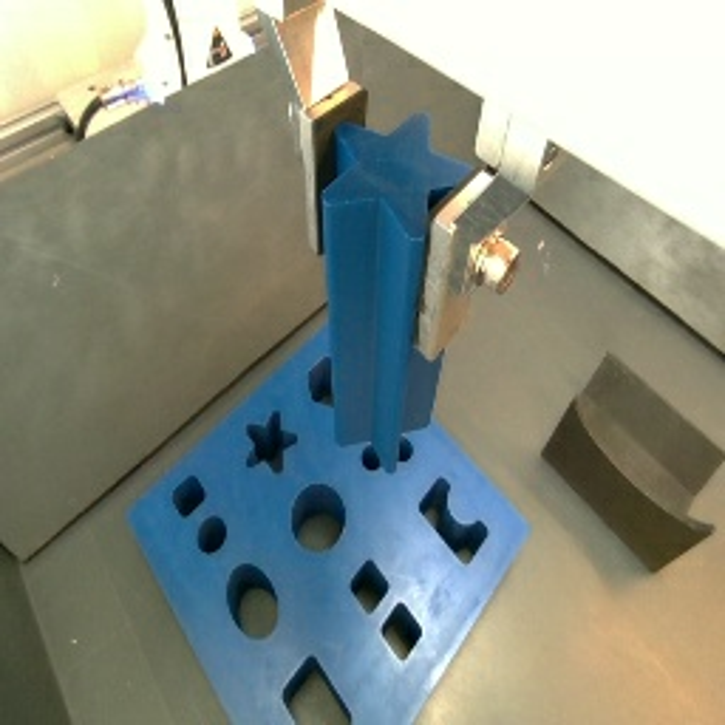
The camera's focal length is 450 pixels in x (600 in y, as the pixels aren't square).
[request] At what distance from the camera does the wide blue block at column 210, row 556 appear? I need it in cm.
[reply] 33.4
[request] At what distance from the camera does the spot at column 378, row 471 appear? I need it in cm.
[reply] 36.9
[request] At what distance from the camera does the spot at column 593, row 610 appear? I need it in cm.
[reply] 37.1
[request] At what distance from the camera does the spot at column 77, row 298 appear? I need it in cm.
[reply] 37.9
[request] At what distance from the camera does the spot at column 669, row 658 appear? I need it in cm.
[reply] 35.6
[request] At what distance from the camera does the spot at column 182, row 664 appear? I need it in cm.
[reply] 34.4
